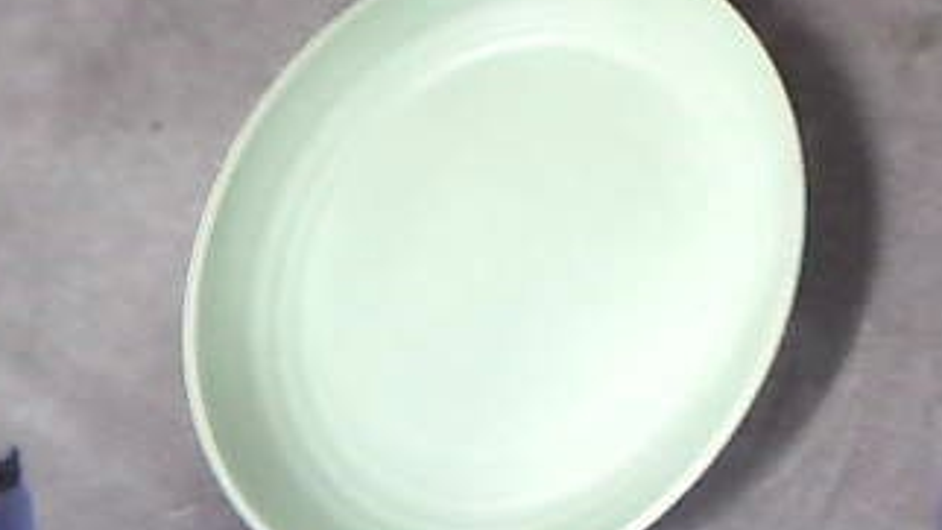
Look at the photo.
Distance from the fingertips to the plate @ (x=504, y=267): 25 centimetres.
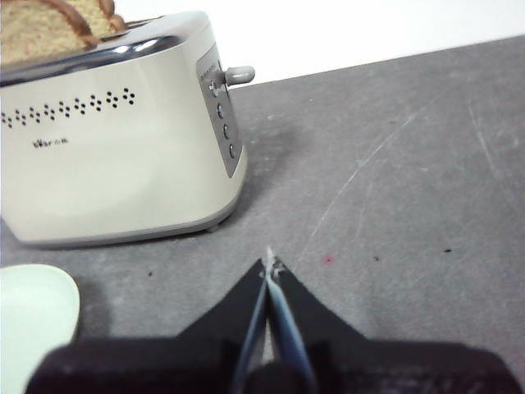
Distance from the fingertips to the grey lever @ (x=236, y=74): 27 centimetres.
